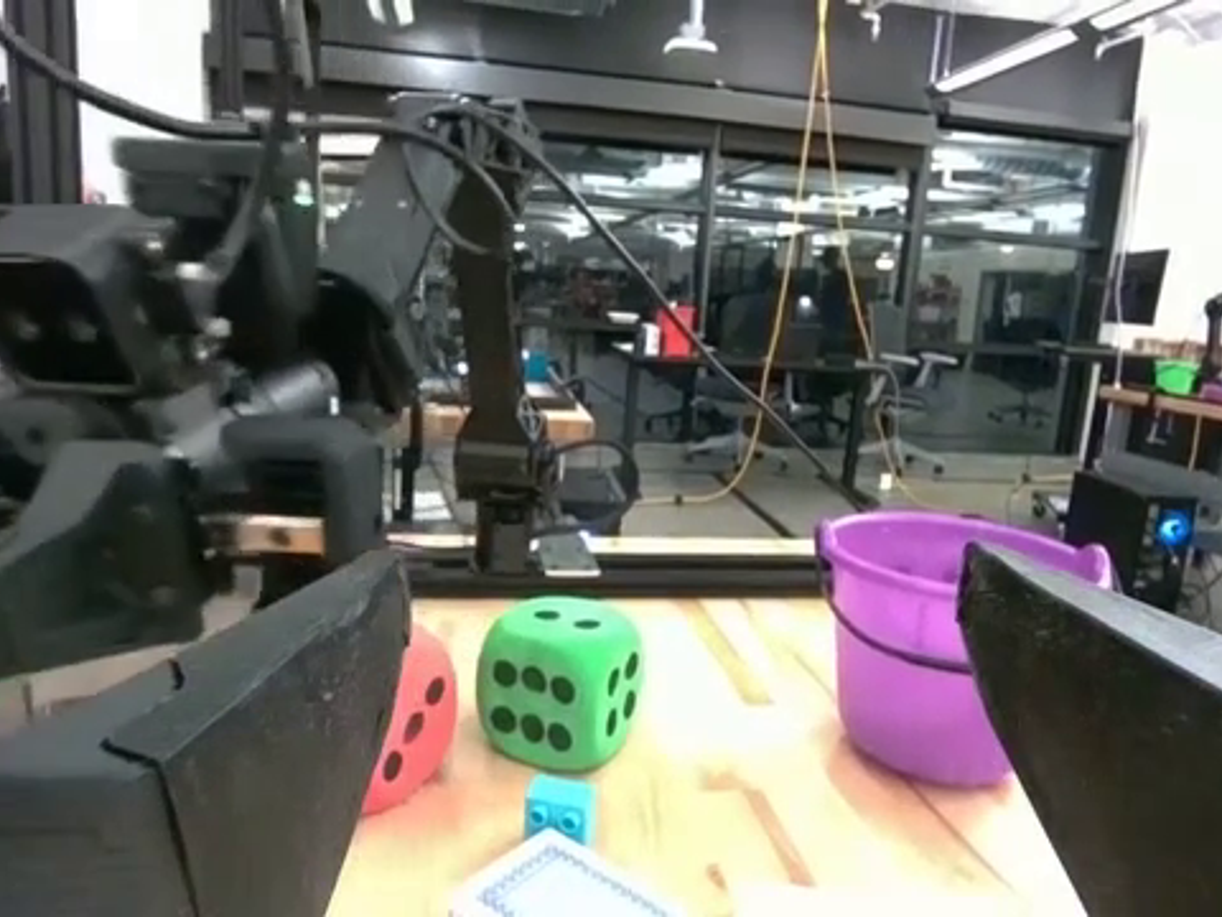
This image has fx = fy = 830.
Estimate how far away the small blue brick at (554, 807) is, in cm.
39.7
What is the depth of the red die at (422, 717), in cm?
42.5
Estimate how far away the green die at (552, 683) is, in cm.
49.4
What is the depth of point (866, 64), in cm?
466.8
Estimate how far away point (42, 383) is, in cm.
23.8
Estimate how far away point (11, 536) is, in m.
0.196
